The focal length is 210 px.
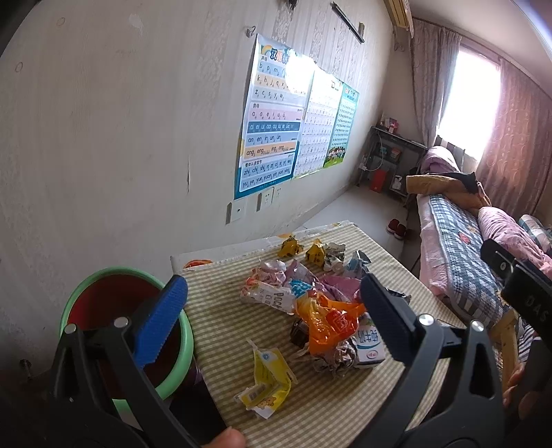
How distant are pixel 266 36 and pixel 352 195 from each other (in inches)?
71.85

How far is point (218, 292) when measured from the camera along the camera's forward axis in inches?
14.16

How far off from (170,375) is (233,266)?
259 millimetres

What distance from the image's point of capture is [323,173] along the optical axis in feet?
4.606

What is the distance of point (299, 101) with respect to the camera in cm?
80.8

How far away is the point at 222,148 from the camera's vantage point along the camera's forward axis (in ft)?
2.016

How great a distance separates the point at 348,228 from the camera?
62.8 centimetres

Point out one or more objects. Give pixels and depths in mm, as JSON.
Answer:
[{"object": "yellow wrapper", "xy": [267, 383], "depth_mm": 213}, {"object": "striped cloth", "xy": [221, 324], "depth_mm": 306}, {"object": "green-rimmed red bin", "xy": [104, 310], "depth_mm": 288}, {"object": "orange wrapper", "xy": [328, 321], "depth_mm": 257}]

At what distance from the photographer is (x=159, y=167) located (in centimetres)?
46.6

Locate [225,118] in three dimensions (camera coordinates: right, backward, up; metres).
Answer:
(-0.144, -0.562, 0.286)

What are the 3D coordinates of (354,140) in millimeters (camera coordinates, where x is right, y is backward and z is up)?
(708, -1701, 672)

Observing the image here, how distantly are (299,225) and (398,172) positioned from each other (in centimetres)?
170.3

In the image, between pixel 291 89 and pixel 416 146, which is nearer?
pixel 291 89

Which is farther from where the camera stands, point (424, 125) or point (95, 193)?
point (424, 125)

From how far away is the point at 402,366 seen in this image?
0.258 m

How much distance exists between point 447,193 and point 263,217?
1.313 meters

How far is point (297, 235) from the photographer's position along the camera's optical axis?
0.556 metres
